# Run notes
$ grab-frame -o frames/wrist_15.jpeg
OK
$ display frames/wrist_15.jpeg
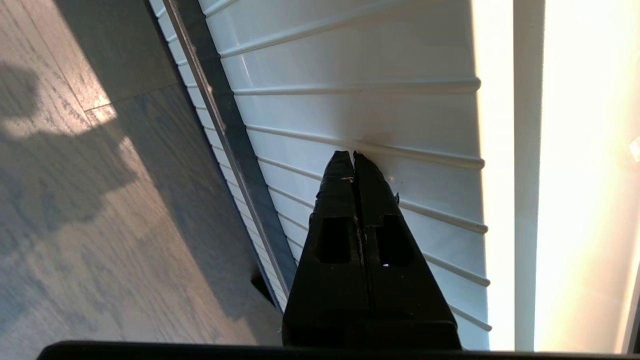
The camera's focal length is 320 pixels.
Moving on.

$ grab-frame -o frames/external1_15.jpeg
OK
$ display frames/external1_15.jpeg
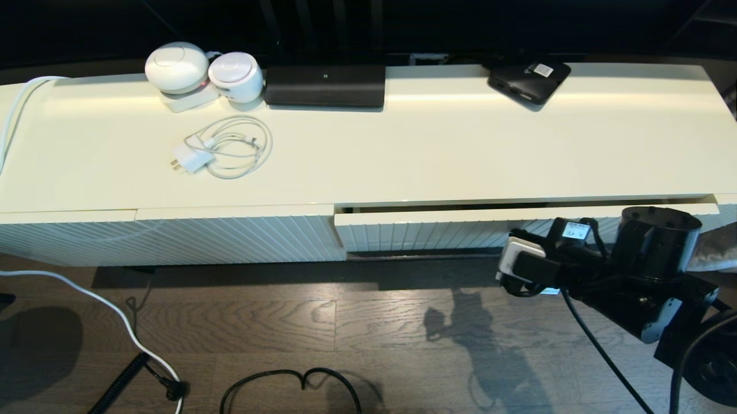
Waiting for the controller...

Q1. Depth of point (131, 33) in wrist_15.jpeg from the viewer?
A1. 14.6 inches

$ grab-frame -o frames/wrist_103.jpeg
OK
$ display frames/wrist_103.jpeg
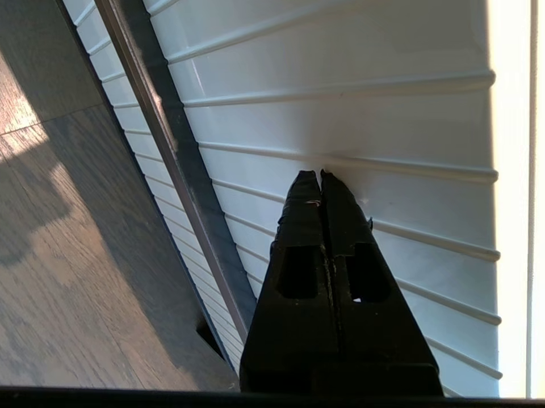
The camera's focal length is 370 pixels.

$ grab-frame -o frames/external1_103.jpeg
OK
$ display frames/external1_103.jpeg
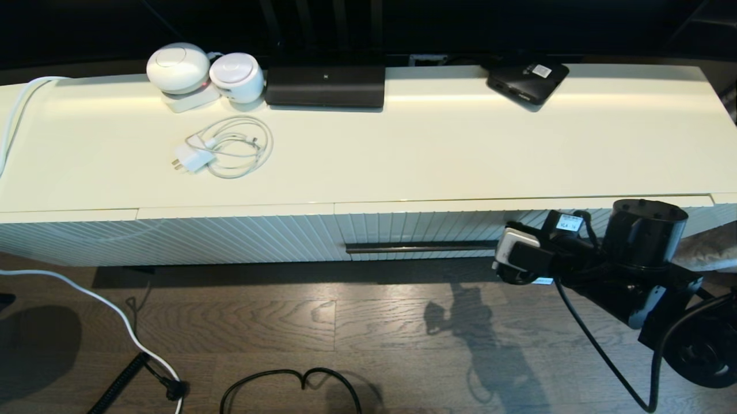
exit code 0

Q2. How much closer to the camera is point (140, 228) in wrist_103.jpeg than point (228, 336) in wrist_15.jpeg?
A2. 3.3 inches

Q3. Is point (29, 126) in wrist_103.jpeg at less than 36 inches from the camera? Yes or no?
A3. Yes

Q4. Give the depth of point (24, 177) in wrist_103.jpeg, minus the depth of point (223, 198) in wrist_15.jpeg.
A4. -4.4 inches

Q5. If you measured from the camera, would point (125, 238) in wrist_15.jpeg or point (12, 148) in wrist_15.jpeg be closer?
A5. Point (12, 148) in wrist_15.jpeg

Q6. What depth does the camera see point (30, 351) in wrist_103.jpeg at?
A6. 16.0 inches

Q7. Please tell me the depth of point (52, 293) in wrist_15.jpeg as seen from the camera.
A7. 14.8 inches

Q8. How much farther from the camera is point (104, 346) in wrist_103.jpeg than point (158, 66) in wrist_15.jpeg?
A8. 2.3 inches

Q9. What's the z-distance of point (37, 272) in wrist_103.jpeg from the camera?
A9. 15.6 inches

